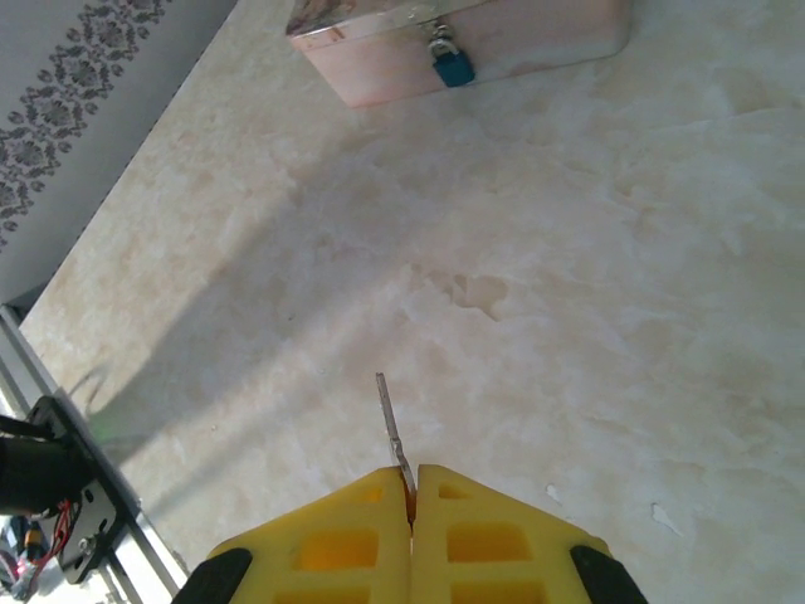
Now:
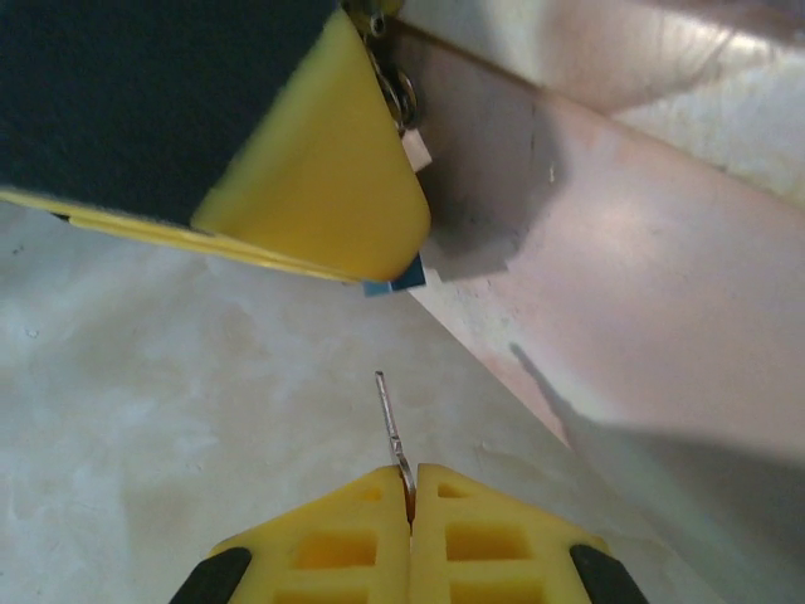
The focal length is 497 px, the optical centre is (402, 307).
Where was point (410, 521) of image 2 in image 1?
on the gripper
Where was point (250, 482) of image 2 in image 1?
[467, 446]
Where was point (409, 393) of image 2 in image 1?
[547, 388]
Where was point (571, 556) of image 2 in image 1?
on the gripper
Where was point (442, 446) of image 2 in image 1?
[570, 418]
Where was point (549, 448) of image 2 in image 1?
[634, 415]
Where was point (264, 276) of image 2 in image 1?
[444, 319]
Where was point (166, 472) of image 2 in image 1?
[420, 444]
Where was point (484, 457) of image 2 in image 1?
[596, 423]
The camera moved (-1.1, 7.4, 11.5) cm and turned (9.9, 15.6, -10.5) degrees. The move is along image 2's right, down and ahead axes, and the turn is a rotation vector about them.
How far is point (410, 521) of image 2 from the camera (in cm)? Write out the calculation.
Match in image 1: it moves with the camera, so can't triangulate
Estimated depth: about 7.1 cm
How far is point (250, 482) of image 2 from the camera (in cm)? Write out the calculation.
Match in image 1: (467, 446)
Lens distortion: small
Without the rotation = (467, 446) rotated by (-9.9, -15.6, 10.5) degrees = (294, 544)
Shift in y = 544 - 482 = 62 px
Pixels from centre = 544 - 307 = 237 px
Depth = (focal length * move down - pixels from centre * move ahead) / shift = (497 * 7.4 - 237 * 11.5) / 62 = (3677.8 - 2725.5) / 62 = 952.3 / 62 = 15.4 cm
